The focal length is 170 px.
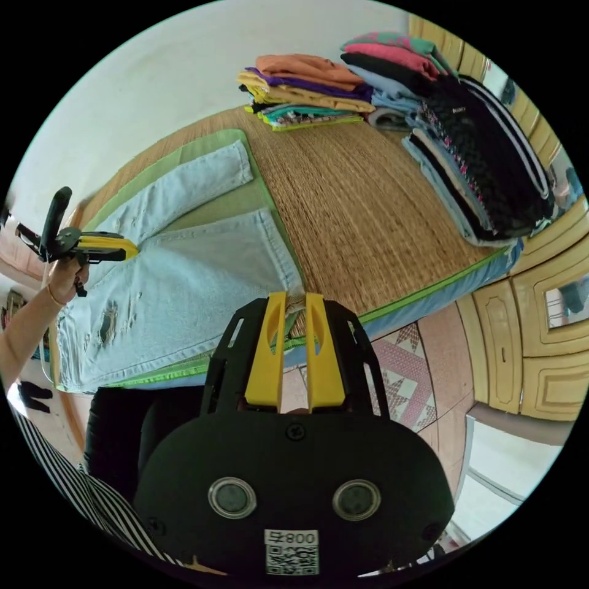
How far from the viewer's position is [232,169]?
1.246ft

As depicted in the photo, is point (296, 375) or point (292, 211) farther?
point (296, 375)

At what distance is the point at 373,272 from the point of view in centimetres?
29.5

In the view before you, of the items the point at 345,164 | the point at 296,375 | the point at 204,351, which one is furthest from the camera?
the point at 296,375

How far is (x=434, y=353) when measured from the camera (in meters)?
0.850

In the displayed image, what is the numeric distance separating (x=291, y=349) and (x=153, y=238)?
0.447 m

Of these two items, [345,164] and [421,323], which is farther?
[421,323]

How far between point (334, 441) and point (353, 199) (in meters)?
0.417

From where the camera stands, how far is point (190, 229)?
1.106 feet

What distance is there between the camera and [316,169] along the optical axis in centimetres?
36.9

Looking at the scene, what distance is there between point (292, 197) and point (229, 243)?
17.4 cm

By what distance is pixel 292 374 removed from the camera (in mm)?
868

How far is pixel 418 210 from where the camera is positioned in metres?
0.326

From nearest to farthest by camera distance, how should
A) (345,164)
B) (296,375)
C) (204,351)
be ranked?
1. (204,351)
2. (345,164)
3. (296,375)

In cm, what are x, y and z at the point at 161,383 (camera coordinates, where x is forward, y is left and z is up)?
(28.5, 30.3, -18.7)

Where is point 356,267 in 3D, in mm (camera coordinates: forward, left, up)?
(301, -109, 59)

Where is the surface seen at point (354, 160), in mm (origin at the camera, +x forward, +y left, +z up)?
(374, -160, 388)

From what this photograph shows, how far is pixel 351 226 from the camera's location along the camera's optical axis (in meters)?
0.323

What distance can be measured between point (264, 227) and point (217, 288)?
5.95 inches

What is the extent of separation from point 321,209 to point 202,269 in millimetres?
276

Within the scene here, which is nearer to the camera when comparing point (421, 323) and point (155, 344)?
point (155, 344)

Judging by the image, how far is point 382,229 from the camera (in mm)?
317

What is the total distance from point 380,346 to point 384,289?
2.376 feet
